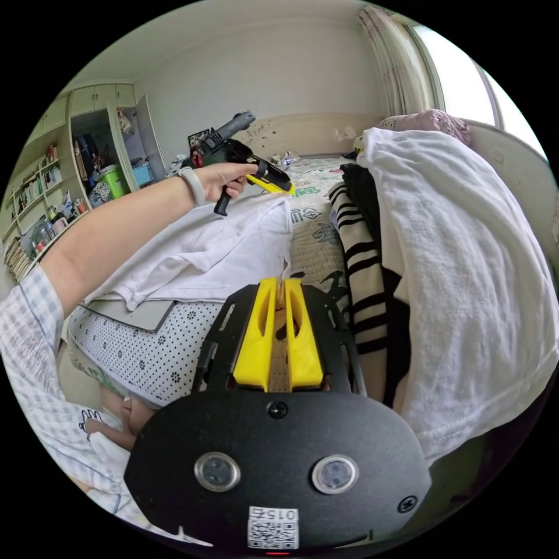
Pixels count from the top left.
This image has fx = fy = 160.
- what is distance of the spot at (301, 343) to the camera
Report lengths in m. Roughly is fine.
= 0.07
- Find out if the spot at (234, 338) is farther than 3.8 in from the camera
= no
